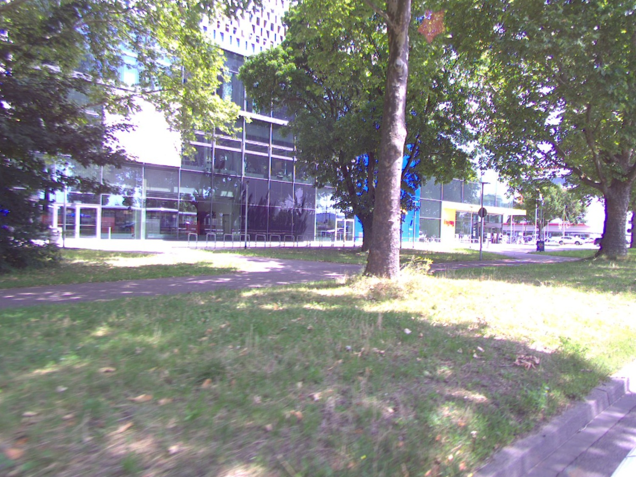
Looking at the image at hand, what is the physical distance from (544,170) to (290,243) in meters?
19.5

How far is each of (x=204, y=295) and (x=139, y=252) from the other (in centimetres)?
1371

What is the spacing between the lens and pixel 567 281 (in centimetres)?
1065

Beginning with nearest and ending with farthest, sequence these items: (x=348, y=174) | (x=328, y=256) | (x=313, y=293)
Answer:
(x=313, y=293)
(x=328, y=256)
(x=348, y=174)

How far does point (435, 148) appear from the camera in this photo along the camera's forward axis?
34.7 meters

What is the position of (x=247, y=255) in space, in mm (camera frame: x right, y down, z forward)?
(-3515, 834, 21201)

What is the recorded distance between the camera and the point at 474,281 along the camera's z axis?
1017 centimetres

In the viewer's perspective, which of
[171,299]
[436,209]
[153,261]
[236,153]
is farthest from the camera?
[436,209]

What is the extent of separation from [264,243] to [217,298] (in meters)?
25.2

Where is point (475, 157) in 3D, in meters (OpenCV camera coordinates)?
(12.34, -6.09, 33.05)

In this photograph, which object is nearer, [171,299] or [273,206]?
[171,299]

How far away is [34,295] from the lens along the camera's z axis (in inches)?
352

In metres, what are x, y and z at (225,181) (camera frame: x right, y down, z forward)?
(-8.97, -5.35, 40.91)

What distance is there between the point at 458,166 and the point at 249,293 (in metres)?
27.0

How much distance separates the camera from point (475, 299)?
25.5 ft

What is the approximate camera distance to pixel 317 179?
30916mm

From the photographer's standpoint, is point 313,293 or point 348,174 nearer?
point 313,293

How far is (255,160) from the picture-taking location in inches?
1601

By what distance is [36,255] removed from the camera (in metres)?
14.9

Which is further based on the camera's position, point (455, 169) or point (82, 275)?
point (455, 169)

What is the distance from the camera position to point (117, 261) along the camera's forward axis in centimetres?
1647

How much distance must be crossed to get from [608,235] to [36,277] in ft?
79.9

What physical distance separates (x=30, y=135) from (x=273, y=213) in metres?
25.3
